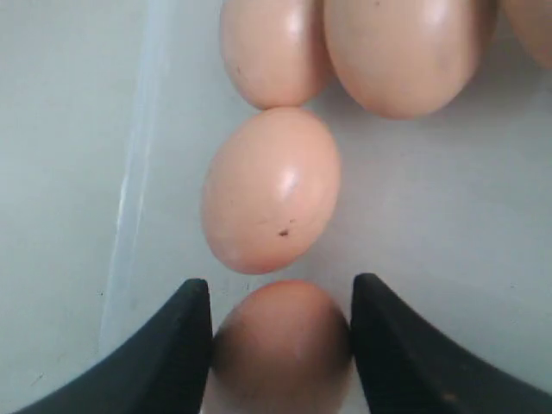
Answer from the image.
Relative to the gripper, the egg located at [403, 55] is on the right.
